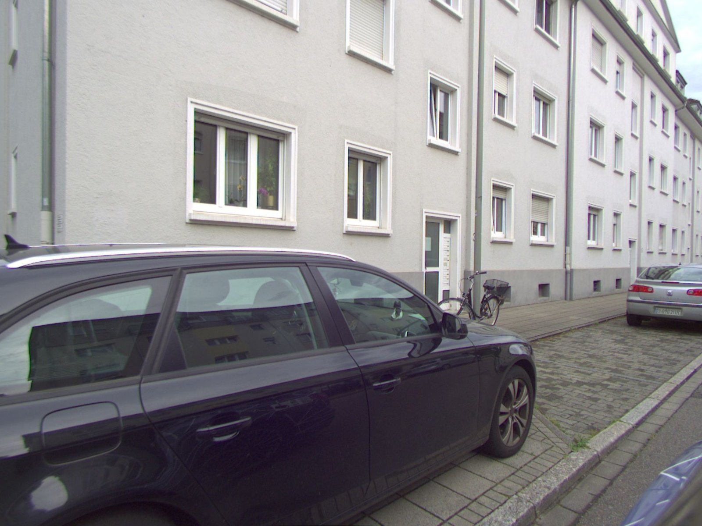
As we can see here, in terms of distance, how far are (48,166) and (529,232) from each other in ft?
39.1

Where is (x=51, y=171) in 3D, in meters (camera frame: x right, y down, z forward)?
(-3.65, -1.07, 5.08)

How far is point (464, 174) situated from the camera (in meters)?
10.8

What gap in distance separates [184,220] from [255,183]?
1.39m

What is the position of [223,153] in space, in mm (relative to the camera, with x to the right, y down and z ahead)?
(-1889, -1552, 6291)

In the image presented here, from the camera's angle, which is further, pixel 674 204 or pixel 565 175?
pixel 674 204

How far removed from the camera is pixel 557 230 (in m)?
14.5

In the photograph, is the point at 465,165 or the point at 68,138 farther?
the point at 465,165

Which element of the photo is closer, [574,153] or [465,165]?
[465,165]

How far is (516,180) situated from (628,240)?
10.1 m

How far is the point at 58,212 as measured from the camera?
4948 mm

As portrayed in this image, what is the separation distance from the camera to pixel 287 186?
7.00 meters

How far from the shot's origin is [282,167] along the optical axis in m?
7.01

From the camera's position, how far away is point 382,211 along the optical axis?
343 inches

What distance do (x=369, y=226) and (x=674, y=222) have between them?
81.4 feet

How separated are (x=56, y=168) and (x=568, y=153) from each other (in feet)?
48.8

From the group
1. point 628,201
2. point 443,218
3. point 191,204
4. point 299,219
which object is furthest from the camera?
point 628,201

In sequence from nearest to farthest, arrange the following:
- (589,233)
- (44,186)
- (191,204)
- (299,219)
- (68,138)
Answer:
(68,138)
(44,186)
(191,204)
(299,219)
(589,233)

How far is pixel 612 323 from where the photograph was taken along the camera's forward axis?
407 inches

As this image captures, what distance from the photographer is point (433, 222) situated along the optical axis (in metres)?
10.5

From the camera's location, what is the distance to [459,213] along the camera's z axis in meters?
10.6

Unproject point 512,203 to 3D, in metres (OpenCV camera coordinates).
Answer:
(4.47, -1.61, 12.41)

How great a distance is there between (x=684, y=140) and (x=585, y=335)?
87.6ft
